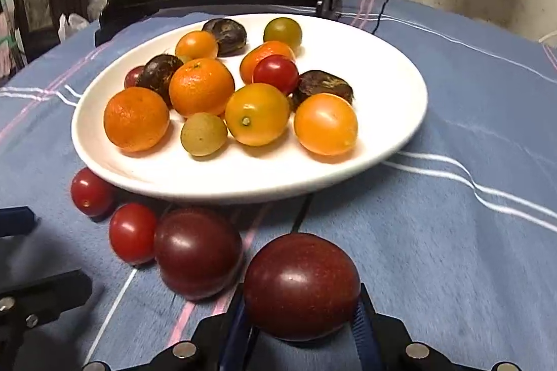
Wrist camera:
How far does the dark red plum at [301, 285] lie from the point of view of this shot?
9.4 cm
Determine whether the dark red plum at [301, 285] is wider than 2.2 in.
no
